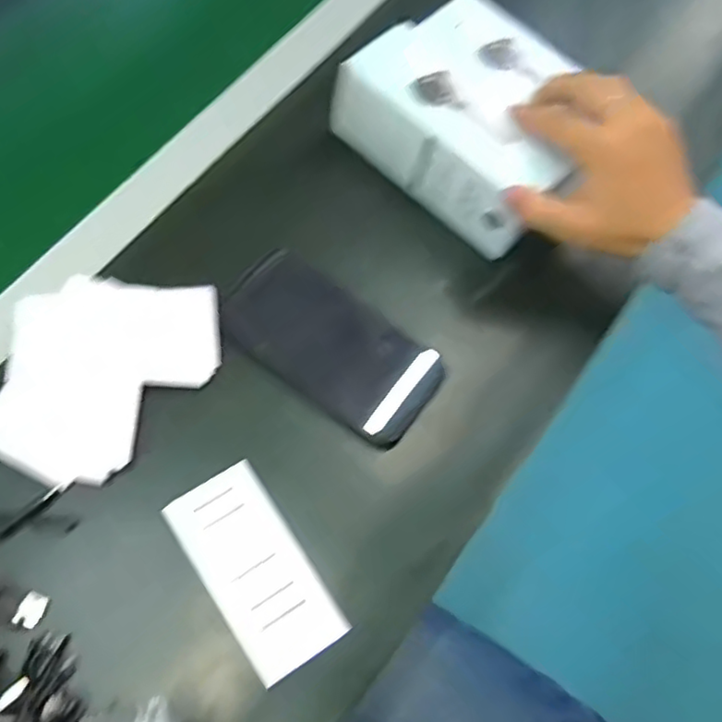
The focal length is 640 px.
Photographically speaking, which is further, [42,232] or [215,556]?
[42,232]

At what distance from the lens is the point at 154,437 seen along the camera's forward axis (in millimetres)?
386

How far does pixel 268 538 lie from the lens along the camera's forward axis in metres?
0.37

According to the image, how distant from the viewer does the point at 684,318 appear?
442mm

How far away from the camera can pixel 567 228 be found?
425 millimetres

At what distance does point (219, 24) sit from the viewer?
718mm

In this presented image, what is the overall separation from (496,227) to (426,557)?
0.760 ft

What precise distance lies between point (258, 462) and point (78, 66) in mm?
574

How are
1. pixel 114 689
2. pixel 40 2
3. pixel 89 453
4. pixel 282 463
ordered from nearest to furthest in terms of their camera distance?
pixel 114 689 → pixel 89 453 → pixel 282 463 → pixel 40 2

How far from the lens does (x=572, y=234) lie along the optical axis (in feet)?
1.41

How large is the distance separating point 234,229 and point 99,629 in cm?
28.6

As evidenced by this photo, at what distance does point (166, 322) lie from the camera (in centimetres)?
40.6

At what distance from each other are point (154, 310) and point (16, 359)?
91mm

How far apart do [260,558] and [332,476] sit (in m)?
0.08

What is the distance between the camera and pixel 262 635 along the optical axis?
13.65 inches

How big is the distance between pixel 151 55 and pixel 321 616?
0.65m

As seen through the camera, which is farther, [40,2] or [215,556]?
[40,2]

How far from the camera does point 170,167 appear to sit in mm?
478

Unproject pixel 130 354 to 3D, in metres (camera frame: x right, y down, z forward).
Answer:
(-0.146, -0.004, 0.392)

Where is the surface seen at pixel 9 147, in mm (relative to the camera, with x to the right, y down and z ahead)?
(-409, -246, 729)

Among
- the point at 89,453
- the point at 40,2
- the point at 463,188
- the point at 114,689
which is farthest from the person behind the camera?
the point at 40,2

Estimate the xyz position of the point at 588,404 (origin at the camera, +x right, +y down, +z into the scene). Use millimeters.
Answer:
(175, 37, 515)

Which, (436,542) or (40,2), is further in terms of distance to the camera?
(40,2)
